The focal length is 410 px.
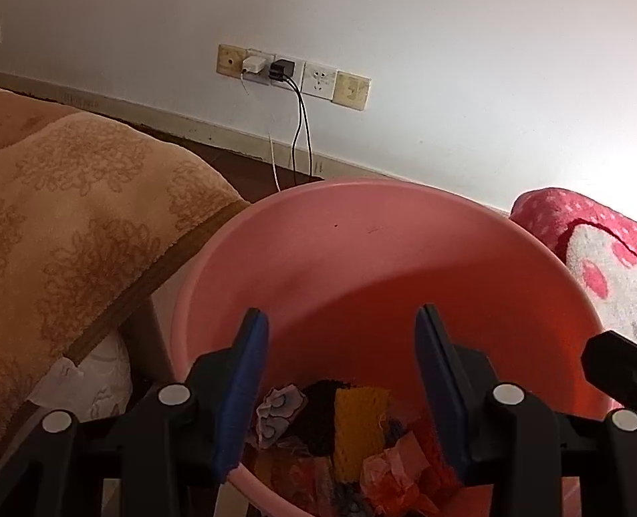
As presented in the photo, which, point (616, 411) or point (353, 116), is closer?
point (616, 411)

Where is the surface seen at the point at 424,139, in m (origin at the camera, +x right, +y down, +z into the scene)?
(0.269, -0.298, 0.986)

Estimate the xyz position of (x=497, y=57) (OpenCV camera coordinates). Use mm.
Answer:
(404, -446, 785)

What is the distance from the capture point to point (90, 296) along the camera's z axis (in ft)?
0.726

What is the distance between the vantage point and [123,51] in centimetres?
109.7

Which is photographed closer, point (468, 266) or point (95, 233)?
point (95, 233)

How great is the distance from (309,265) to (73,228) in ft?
0.514

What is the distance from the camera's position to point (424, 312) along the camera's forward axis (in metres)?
0.114

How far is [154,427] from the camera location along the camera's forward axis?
0.070 m

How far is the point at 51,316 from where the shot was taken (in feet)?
0.638

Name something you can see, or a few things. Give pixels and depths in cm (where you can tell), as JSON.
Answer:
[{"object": "yellow foam net", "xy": [359, 423]}, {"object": "pink plastic bucket", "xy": [339, 188], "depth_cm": 25.8}, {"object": "patterned wrapper", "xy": [276, 412], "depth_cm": 31.5}, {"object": "brown floral blanket", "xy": [5, 238], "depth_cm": 19.3}]

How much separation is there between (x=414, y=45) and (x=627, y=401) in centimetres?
92.4

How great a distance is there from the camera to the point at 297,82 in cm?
98.8

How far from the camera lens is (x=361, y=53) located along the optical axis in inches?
35.06

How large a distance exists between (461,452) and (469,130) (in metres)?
0.986

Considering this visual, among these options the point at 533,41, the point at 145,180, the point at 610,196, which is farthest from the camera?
the point at 610,196

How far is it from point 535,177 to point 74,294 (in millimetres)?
1035

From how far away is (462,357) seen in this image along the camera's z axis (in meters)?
0.093
